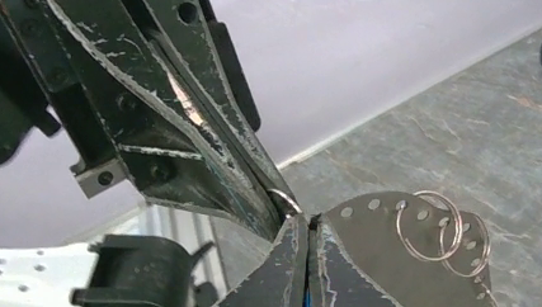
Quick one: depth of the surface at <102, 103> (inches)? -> About 8.1 inches.
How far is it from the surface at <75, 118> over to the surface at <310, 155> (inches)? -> About 18.5 inches.
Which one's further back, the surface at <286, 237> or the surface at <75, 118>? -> The surface at <75, 118>.
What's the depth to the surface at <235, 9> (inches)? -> About 25.8 inches.
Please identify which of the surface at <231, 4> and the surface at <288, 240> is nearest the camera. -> The surface at <288, 240>.
